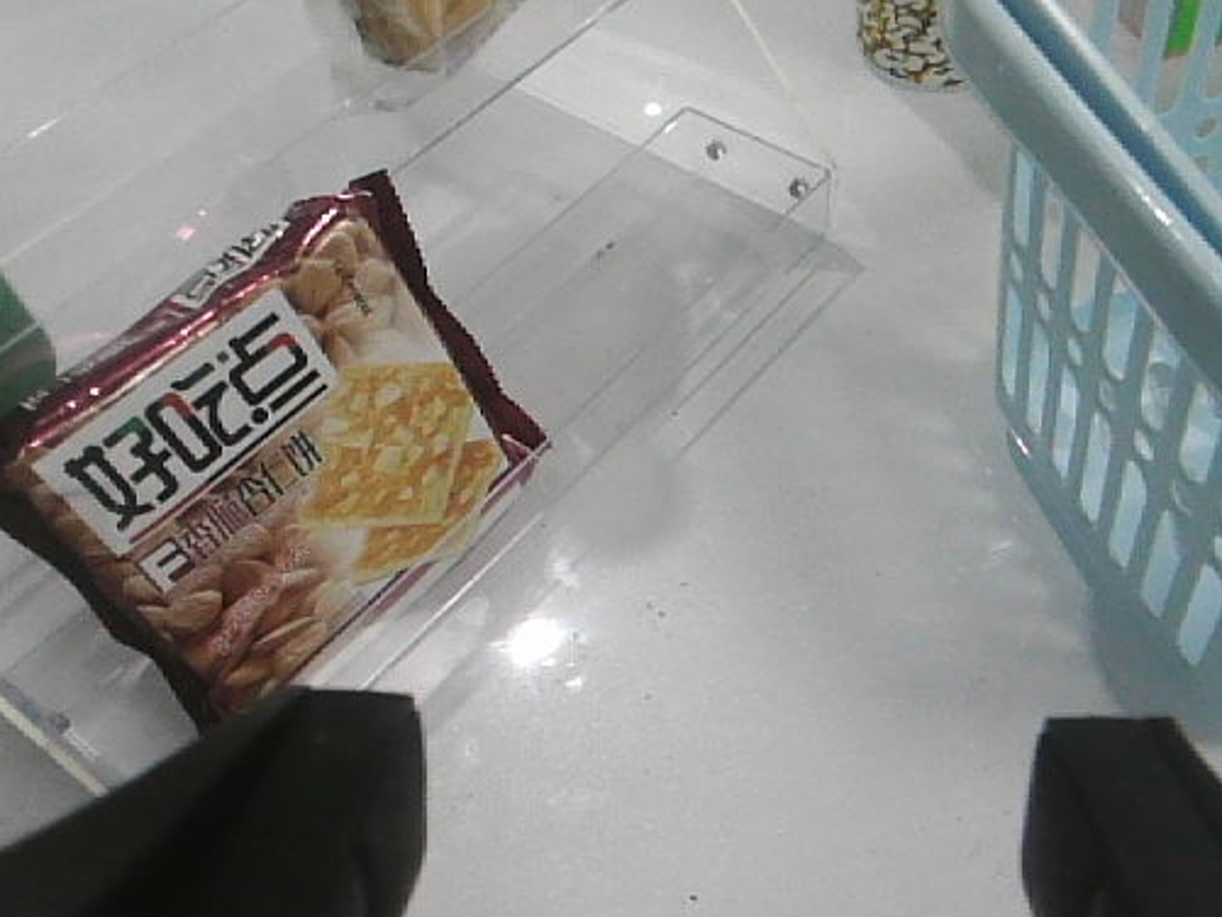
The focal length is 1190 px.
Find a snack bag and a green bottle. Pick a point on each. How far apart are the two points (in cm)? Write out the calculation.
Snack bag: pixel (296, 435), depth ~ 35.6 cm
Green bottle: pixel (3, 349), depth ~ 32.7 cm
Gap in the image plane ~ 7.1 cm
Depth gap = 35.6 - 32.7 = 2.9 cm
Total distance = sqrt(gap in the image plane**2 + depth gap**2) = sqrt(7.1**2 + 2.9**2) = 7.7 cm
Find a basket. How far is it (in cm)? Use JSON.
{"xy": [1169, 410], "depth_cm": 30.2}
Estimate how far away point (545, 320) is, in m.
0.502
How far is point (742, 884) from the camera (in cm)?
36.2
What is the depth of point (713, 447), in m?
0.459
